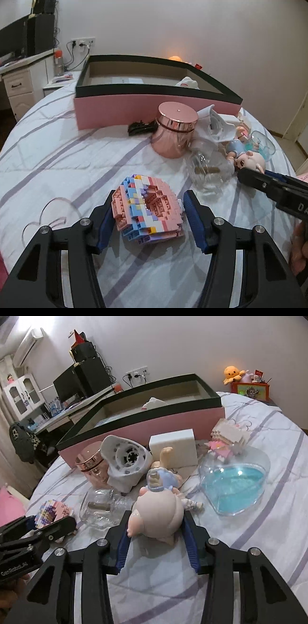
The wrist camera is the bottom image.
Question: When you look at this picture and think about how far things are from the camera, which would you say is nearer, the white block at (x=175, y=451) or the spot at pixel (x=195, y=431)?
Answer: The nearer one is the white block at (x=175, y=451).

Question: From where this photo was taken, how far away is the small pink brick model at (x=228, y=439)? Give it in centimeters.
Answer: 14.2 centimeters.

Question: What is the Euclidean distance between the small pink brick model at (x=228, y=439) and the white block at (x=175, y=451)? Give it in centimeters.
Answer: Roughly 6.0 centimeters.

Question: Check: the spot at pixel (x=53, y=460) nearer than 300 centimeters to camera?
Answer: yes

